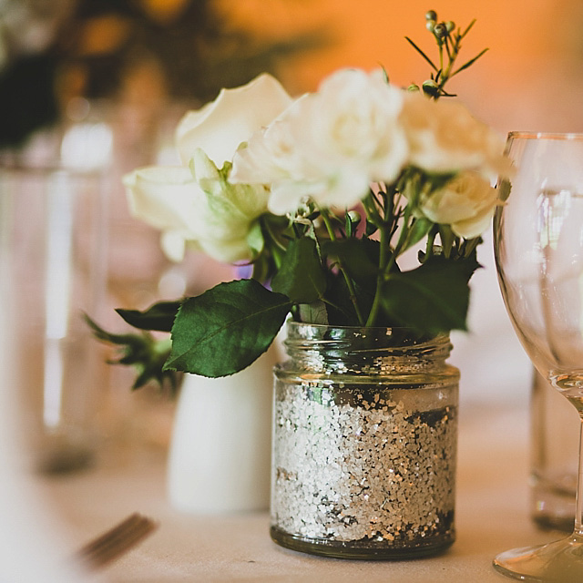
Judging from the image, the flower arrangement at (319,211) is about 17.7 centimetres long.
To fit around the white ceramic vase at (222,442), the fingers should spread 4.9 centimetres.
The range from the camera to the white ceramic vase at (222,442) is 71.1 centimetres.
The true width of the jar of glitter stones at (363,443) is 7.5 centimetres.
